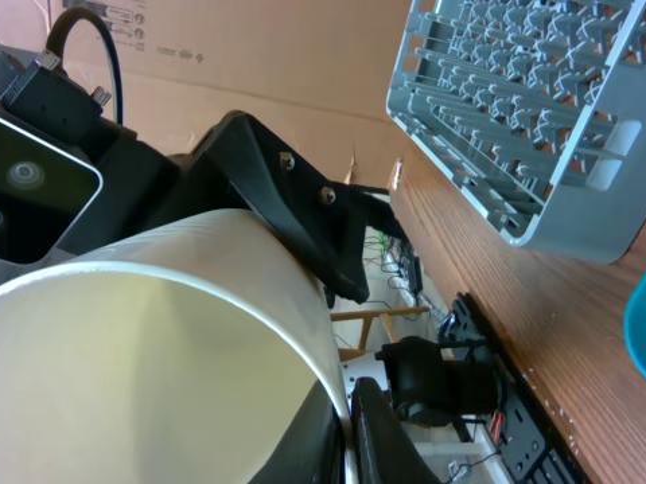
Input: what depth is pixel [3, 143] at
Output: 13.2 cm
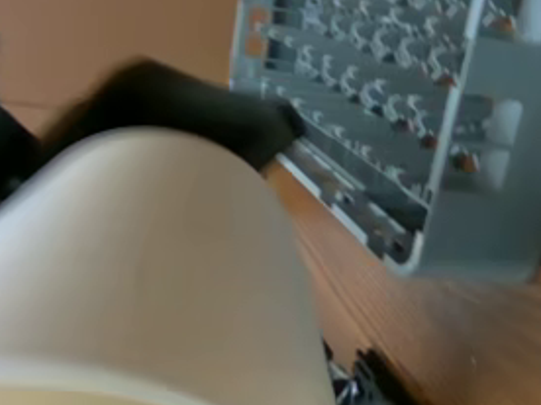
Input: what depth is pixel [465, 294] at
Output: 51.6 cm
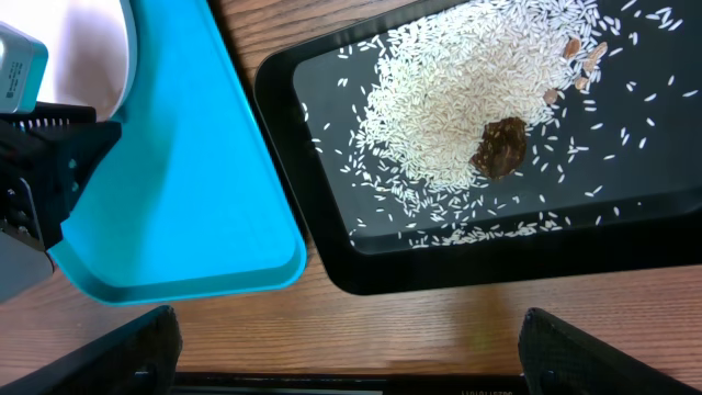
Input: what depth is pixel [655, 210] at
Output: 23.8 cm
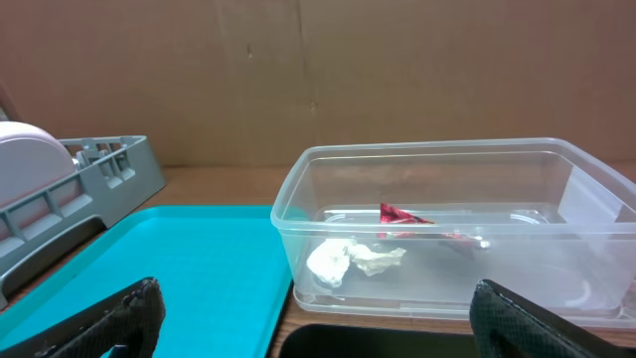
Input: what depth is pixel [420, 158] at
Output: 41.4 cm
